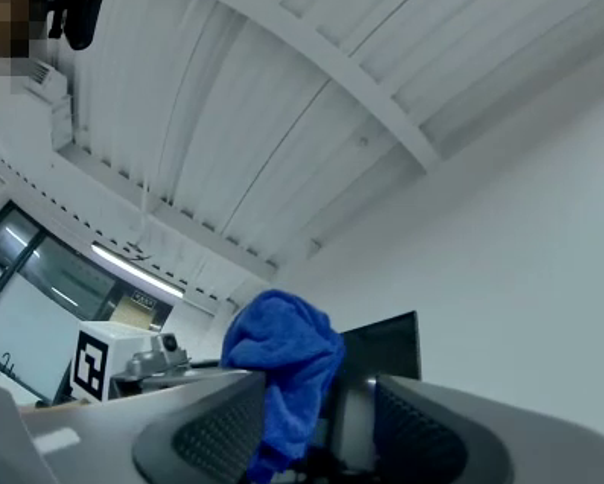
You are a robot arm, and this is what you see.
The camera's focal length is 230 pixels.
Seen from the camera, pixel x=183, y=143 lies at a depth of 1530 mm.
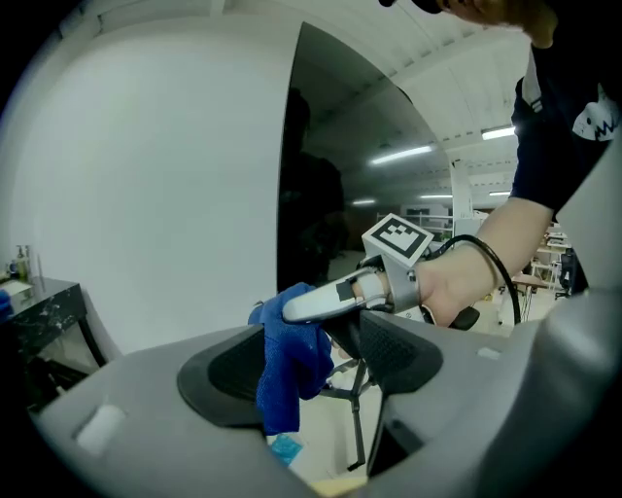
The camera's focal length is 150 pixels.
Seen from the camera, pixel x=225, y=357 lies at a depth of 62 mm.
